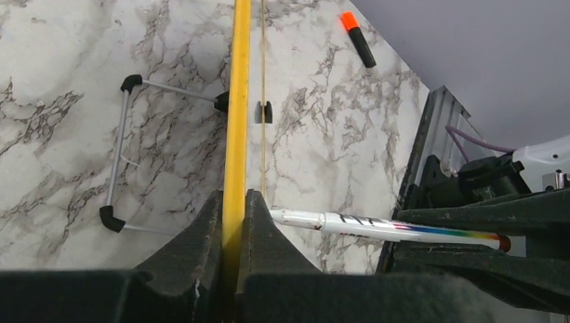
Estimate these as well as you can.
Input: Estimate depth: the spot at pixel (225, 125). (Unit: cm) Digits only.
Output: 45
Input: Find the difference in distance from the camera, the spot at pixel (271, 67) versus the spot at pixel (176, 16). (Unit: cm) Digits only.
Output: 7
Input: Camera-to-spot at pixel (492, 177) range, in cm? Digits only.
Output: 53
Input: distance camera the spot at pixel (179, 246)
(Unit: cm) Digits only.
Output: 9
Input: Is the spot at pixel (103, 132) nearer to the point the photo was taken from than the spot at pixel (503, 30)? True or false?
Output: true
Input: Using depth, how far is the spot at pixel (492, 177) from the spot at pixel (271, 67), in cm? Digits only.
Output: 32
